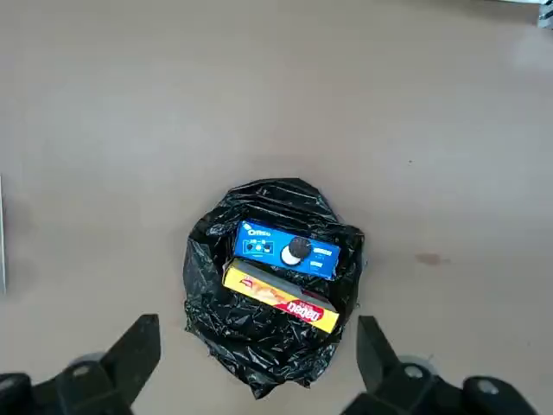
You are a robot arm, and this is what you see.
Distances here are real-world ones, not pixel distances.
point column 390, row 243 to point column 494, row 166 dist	0.245m
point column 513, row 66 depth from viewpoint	0.613m
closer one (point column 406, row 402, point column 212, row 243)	point column 406, row 402
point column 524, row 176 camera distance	0.638m
